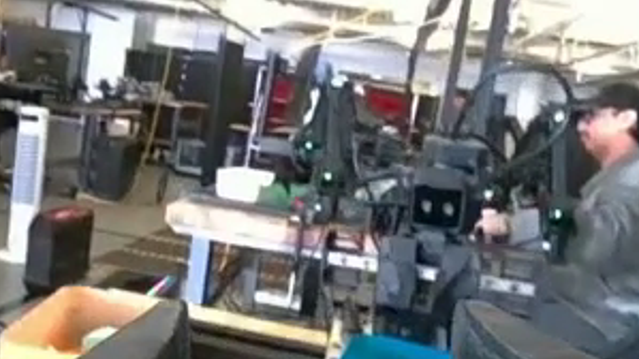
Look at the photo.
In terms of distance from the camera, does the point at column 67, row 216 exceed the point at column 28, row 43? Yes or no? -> No.
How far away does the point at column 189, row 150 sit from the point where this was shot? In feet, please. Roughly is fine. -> About 17 ft.
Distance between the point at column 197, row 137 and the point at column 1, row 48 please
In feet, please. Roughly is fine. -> About 5 ft.
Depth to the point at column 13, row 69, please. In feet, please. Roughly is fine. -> About 16 ft.
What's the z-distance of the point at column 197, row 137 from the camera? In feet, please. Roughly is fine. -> About 17 ft.
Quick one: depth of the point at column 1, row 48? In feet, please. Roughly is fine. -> About 16 ft.
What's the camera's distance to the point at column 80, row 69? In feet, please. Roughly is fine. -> About 16 ft.
